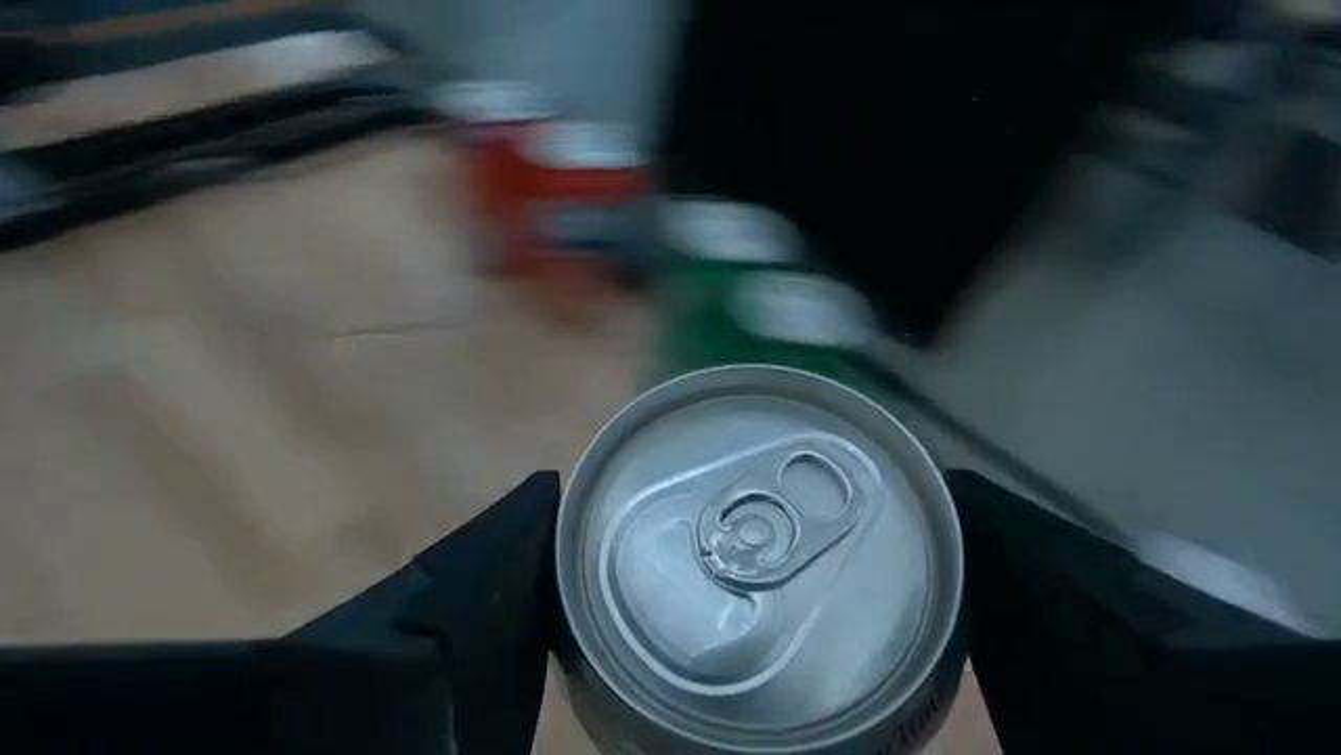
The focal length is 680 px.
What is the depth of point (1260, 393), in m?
2.02
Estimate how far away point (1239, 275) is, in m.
2.38
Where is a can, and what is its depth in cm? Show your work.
Location: (761, 544)
Edges: (556, 562), (962, 557)
Span in the image = √((962 - 556)² + (562 - 557)²) = 406 px
Real span ≈ 5.3 cm
Depth = focal length × real span / span in the image = 680 × 5.3 / 406 = 8.9 cm
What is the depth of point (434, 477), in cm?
39.2
